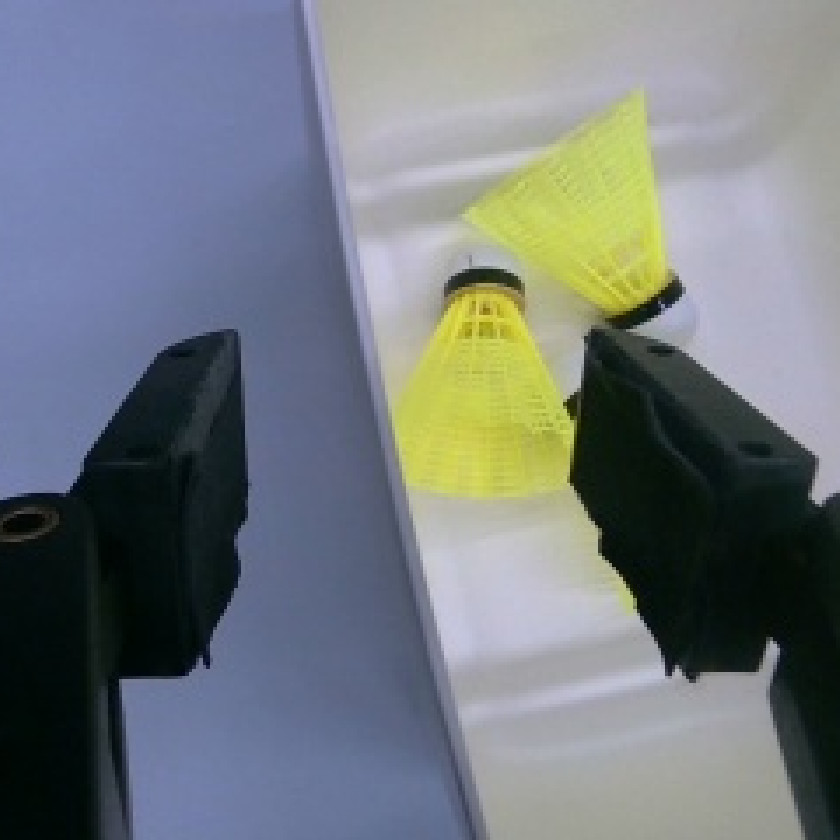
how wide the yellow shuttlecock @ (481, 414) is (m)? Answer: 0.043 metres.
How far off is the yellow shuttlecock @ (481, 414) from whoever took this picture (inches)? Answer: 9.1 inches.
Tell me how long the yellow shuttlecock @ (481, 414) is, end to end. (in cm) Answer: 7.5 centimetres.
